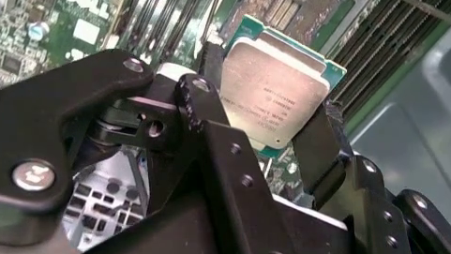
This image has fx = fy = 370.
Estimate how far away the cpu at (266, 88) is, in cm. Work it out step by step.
Actual size ≈ 4.2 cm
Endpoints: (223, 63), (311, 114)
Apparent size = √((311 − 223)² + (114 − 63)²) = 102 px
Distance = focal length × actual size / apparent size = 370 × 4.2 / 102 = 15.2 cm
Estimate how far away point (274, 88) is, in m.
0.144
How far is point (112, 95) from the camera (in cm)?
9.3
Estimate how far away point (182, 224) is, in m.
0.070
